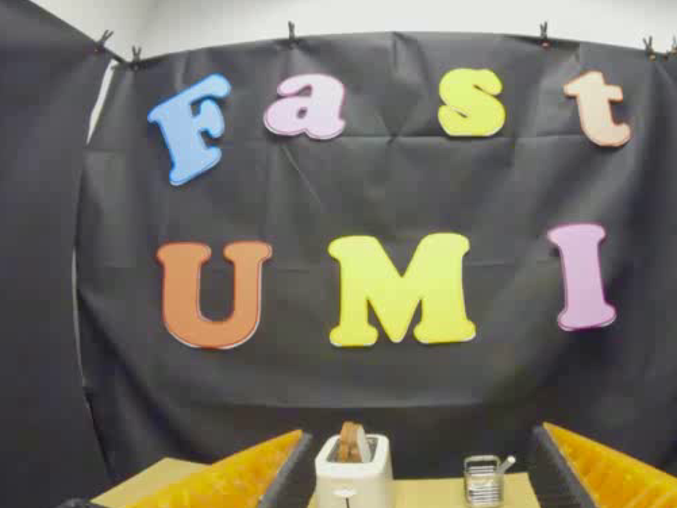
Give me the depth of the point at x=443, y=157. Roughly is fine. Approximately 1109 millimetres.
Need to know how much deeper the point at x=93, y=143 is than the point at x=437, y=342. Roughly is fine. Approximately 241 millimetres.
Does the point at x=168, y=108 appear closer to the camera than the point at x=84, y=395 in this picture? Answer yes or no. No.
